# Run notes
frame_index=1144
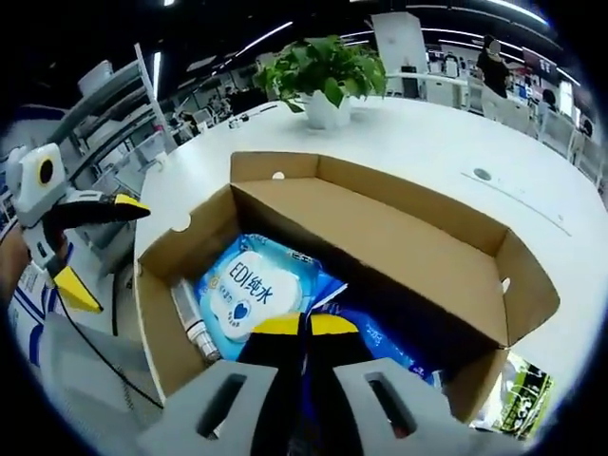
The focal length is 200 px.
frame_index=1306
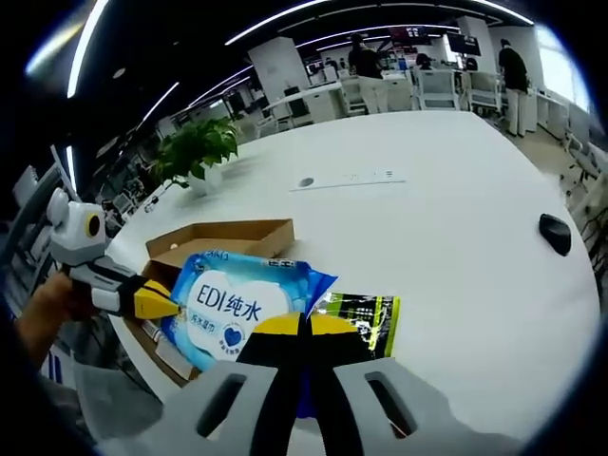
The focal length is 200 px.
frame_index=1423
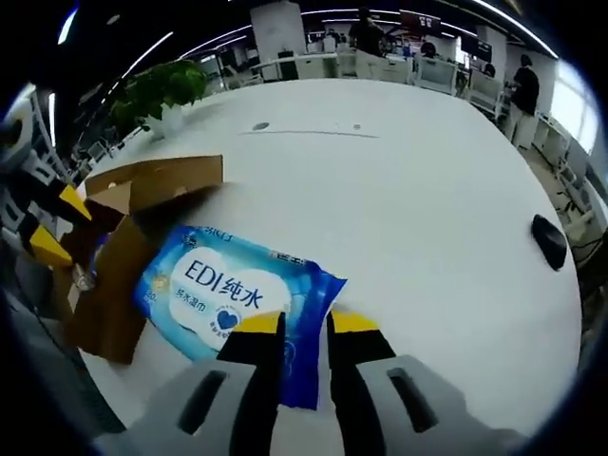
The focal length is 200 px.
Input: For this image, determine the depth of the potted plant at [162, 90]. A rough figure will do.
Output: about 41 cm
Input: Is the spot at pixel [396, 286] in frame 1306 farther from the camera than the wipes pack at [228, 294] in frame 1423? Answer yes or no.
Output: yes
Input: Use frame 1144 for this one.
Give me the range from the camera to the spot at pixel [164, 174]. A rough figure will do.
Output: about 76 cm
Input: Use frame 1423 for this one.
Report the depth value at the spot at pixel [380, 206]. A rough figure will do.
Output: about 22 cm
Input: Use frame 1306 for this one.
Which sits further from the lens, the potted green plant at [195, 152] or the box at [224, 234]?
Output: the potted green plant
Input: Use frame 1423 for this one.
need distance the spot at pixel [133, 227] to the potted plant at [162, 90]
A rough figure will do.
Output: about 58 cm
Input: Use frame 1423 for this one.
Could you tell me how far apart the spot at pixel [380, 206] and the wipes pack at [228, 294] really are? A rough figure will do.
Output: about 18 cm
